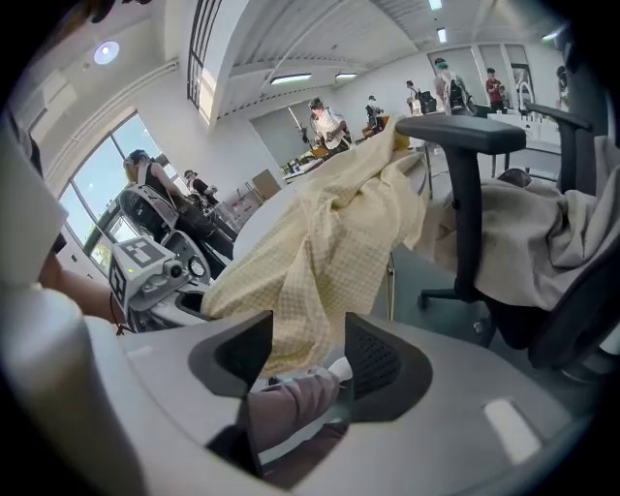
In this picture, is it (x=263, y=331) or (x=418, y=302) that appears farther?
(x=418, y=302)

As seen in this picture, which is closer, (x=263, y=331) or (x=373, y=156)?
(x=263, y=331)

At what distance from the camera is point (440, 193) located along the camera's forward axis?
1.32 meters

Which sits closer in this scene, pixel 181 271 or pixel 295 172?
pixel 181 271

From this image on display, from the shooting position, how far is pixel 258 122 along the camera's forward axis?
3.42m

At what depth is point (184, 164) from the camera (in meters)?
2.57

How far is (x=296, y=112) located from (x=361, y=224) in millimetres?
5832

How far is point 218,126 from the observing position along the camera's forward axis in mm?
2819

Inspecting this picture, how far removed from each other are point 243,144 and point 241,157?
1.251ft

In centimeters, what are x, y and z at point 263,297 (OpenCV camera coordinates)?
(-4.9, 5.9, 14.5)

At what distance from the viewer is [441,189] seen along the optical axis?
135.1cm

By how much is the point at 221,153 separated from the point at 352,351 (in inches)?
173.17

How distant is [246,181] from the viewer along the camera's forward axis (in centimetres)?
356.1

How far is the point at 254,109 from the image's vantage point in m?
3.25

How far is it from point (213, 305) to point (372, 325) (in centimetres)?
17.2

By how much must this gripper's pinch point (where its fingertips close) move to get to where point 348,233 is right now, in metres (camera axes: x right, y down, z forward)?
(0.049, -0.062, 0.052)

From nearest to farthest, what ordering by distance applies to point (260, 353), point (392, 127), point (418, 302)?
1. point (260, 353)
2. point (392, 127)
3. point (418, 302)

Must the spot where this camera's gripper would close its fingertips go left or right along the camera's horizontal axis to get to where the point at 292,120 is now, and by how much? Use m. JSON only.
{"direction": "left", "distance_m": 0.597}

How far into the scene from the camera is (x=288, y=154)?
4202 millimetres

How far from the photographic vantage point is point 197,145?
2.64 metres

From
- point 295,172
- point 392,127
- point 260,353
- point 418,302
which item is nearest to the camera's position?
point 260,353

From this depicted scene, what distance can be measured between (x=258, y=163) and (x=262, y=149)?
447 millimetres

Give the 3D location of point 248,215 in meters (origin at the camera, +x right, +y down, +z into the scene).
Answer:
(-1.538, -0.649, 3.444)

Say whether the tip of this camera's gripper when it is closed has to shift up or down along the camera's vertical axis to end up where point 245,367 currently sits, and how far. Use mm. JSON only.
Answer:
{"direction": "down", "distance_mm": 22}

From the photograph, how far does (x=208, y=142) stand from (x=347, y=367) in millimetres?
4631

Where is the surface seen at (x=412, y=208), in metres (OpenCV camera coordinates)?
(0.131, -0.042, 0.163)

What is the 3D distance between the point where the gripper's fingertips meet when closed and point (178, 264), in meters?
0.18
